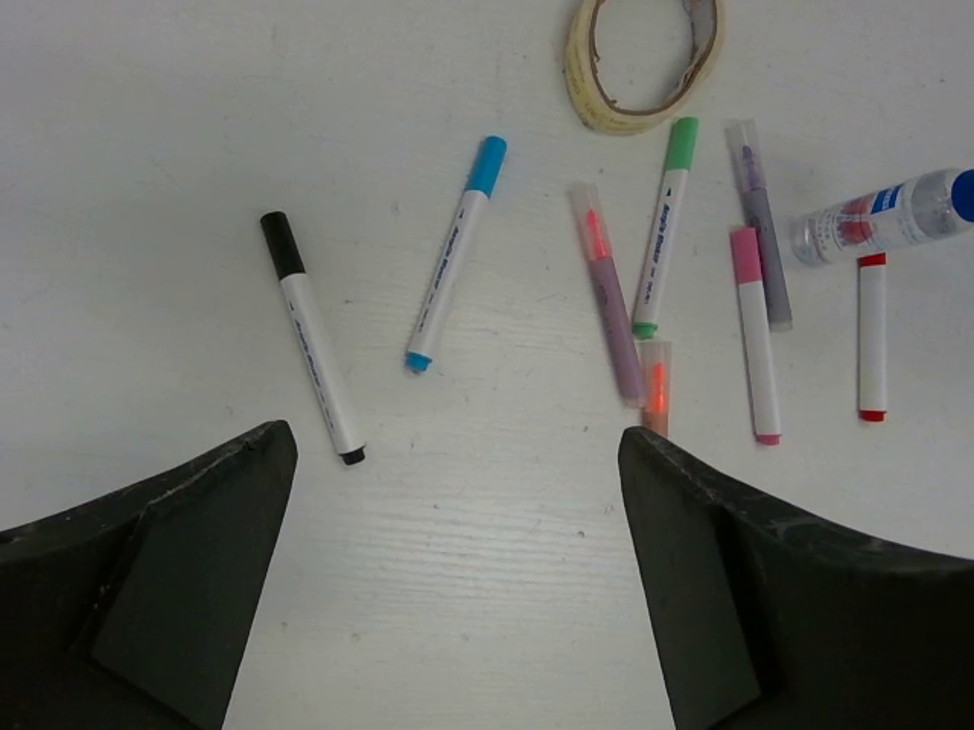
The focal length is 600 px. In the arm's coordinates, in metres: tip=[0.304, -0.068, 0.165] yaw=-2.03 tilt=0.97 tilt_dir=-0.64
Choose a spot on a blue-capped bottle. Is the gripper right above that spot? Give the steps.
Blue-capped bottle: pixel (929, 209)
Where the gripper would land: (387, 422)
Error right in the picture ≈ 0.232 m
Error up in the picture ≈ 0.098 m
Picture right, in the arm's axes = (cos(yaw), sin(yaw)) = (cos(-2.03), sin(-2.03)) = (-0.443, -0.896)
Picture up, in the arm's axes = (-sin(yaw), cos(yaw)) = (0.896, -0.443)
Move = error right * picture right + error up * picture up = 0.232 * (-0.443, -0.896) + 0.098 * (0.896, -0.443) = (-0.015, -0.251) m
New position = tip + move = (0.304, -0.068) + (-0.015, -0.251) = (0.289, -0.319) m
Distance to move = sqrt((-0.015)^2 + (-0.251)^2) = 0.251 m
Lined up (within 0.02 m)? 0.251 >= 0.02, so no
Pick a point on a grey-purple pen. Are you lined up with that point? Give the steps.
Grey-purple pen: pixel (586, 206)
Where the gripper would land: (387, 422)
Error right in the picture ≈ 0.100 m
Error up in the picture ≈ 0.113 m
Picture right, in the arm's axes = (cos(yaw), sin(yaw)) = (cos(-2.03), sin(-2.03)) = (-0.443, -0.896)
Picture up, in the arm's axes = (-sin(yaw), cos(yaw)) = (0.896, -0.443)
Move = error right * picture right + error up * picture up = 0.100 * (-0.443, -0.896) + 0.113 * (0.896, -0.443) = (0.057, -0.140) m
New position = tip + move = (0.304, -0.068) + (0.057, -0.140) = (0.361, -0.208) m
Distance to move = sqrt(0.057^2 + (-0.140)^2) = 0.151 m
Lined up (within 0.02 m)? 0.151 >= 0.02, so no
